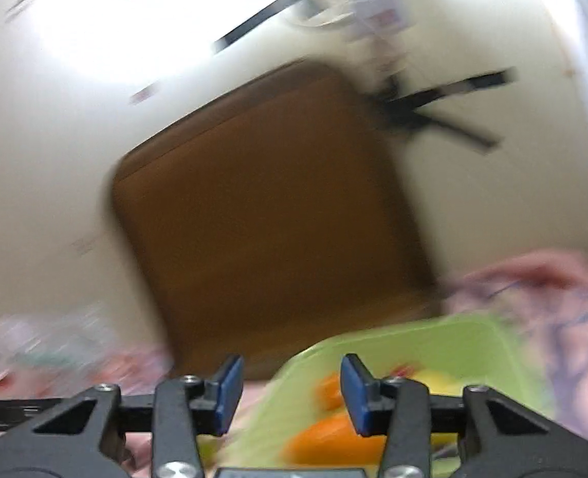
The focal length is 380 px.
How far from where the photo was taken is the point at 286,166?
447 mm

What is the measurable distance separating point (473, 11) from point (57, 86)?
25.16 inches

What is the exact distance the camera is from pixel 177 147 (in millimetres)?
479

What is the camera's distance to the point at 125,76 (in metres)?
0.496

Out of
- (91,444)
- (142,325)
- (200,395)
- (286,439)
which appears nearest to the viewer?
(91,444)

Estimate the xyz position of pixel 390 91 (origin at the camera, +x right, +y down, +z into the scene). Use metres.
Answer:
(0.112, -0.175, 0.418)

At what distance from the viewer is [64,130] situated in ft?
1.758

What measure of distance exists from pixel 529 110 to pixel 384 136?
0.193 m

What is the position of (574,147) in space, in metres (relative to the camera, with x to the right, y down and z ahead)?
(0.352, -0.124, 0.379)

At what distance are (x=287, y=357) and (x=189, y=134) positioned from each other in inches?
12.03

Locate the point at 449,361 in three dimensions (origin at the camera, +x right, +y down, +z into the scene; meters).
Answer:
(0.130, 0.099, 0.287)

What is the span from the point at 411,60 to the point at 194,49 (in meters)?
0.283

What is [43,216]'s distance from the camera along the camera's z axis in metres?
0.574

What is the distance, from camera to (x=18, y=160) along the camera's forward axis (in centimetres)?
57.0

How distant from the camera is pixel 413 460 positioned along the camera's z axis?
5.7cm

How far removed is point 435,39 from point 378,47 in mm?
87

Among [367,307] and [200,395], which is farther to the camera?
[367,307]

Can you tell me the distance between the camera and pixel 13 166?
57.6 cm

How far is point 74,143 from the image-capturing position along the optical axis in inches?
21.04

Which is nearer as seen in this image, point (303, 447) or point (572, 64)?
point (303, 447)

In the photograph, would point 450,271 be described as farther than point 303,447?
Yes

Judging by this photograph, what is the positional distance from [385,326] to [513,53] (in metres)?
0.376

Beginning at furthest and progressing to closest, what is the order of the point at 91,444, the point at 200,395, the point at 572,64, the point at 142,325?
the point at 142,325
the point at 572,64
the point at 200,395
the point at 91,444
